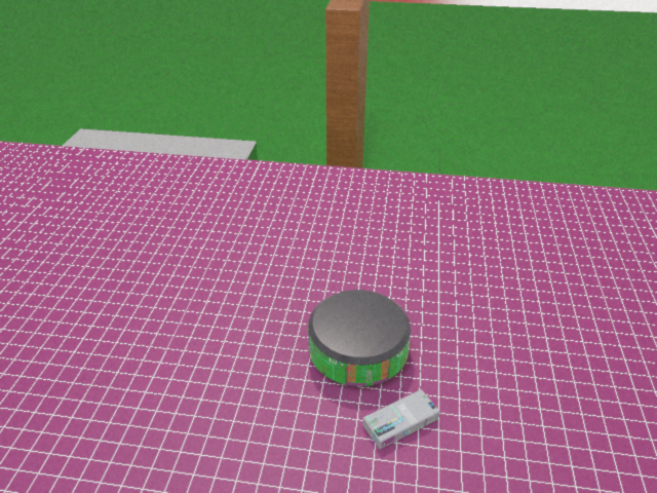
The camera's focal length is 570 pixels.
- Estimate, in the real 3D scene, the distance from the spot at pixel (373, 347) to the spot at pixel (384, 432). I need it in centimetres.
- ~6.5 cm
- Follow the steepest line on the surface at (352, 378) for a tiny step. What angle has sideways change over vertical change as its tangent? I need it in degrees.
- ~0 degrees
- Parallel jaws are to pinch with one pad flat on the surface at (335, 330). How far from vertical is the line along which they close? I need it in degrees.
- ~0 degrees
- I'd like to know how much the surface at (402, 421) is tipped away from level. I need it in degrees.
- ~0 degrees
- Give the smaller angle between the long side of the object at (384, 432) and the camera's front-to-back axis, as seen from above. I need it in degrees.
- ~61 degrees
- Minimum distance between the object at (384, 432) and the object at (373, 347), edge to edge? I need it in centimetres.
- ~2.3 cm
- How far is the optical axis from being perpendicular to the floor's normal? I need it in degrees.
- ~38 degrees
